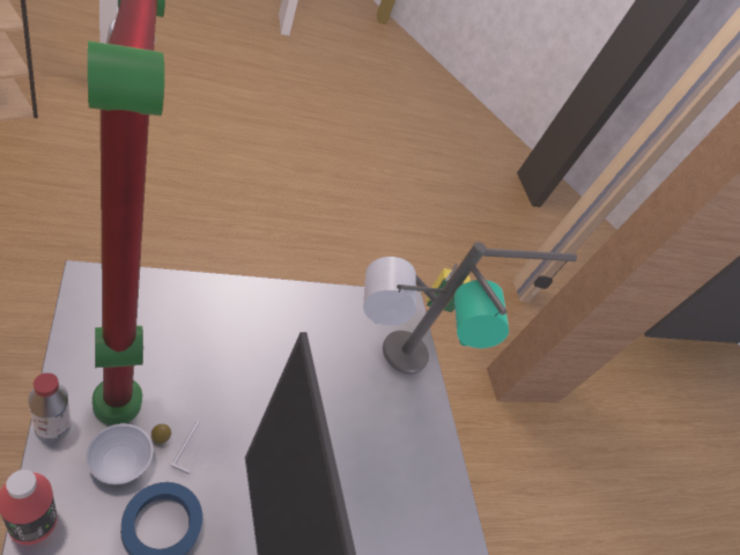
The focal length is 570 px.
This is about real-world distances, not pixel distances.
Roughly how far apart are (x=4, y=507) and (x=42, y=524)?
66mm

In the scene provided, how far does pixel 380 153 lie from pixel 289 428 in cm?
221.1

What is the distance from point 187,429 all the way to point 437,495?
0.448 metres

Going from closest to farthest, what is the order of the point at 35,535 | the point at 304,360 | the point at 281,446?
the point at 304,360, the point at 281,446, the point at 35,535

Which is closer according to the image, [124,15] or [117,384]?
[124,15]

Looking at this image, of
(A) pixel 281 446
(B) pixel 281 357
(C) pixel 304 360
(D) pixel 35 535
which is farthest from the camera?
(B) pixel 281 357

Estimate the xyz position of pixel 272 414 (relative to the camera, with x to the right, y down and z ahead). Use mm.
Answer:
(-123, 172, 720)

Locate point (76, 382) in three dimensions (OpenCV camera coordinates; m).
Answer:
(-0.476, 0.170, 0.930)

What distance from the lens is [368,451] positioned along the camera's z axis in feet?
3.364

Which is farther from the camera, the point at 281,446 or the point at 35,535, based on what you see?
the point at 35,535

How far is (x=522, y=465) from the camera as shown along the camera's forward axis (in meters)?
1.887

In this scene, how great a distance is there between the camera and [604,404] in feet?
7.166

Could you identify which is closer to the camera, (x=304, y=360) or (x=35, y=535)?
(x=304, y=360)

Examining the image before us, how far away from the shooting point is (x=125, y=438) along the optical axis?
888 millimetres

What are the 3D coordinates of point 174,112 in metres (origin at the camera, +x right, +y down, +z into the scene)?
(-0.824, -0.693, 2.406)

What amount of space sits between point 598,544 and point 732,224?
106.0 centimetres

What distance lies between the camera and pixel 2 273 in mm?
1698

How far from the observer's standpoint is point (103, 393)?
0.876 metres

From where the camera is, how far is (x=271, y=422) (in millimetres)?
725

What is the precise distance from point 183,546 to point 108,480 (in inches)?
5.85

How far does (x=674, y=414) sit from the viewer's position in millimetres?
2277

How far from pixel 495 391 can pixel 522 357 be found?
196mm

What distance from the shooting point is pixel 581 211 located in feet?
6.863
